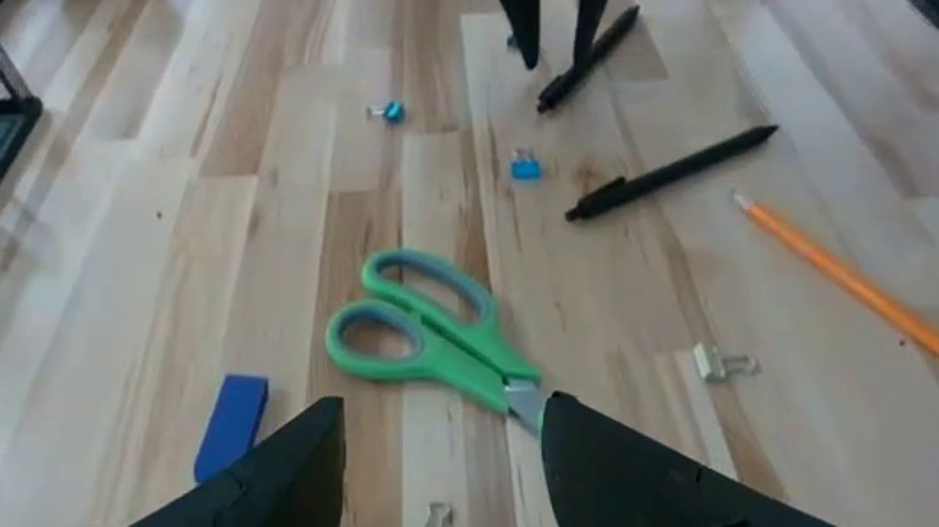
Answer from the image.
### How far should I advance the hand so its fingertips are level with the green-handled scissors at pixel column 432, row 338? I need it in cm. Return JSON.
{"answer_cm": 14.9}

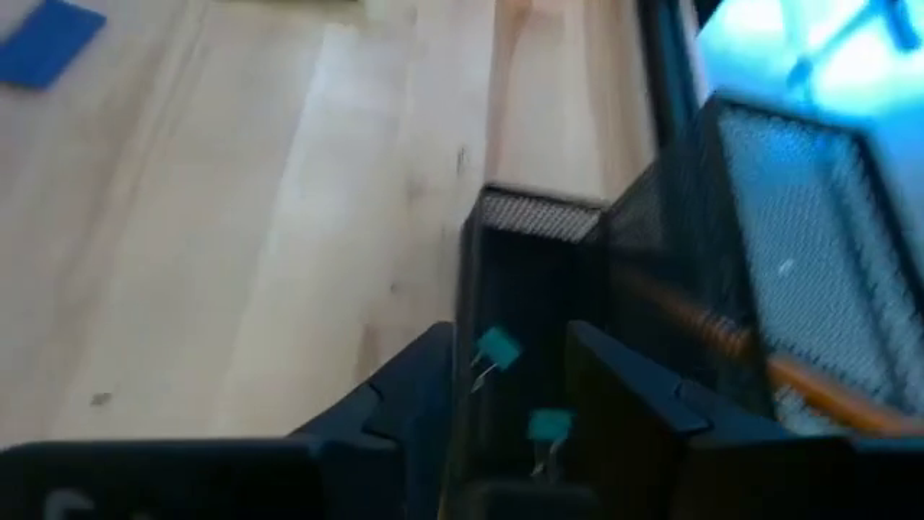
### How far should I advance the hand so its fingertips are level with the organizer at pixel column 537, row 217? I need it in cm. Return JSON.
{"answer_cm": 11.0}

